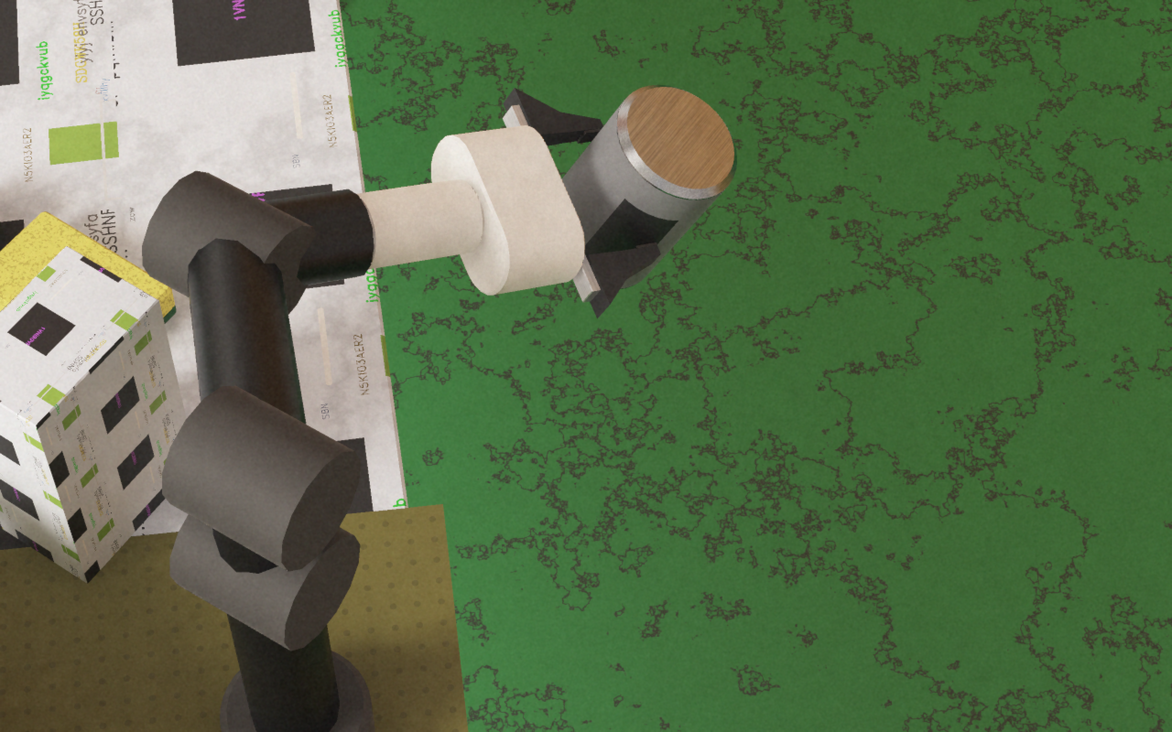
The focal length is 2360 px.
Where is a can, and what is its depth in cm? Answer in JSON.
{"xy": [650, 172], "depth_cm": 127.2}
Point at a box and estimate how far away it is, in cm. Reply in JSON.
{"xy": [83, 412], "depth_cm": 122.1}
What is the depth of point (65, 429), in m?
1.21
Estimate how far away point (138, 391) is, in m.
1.26
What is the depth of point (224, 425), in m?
1.04
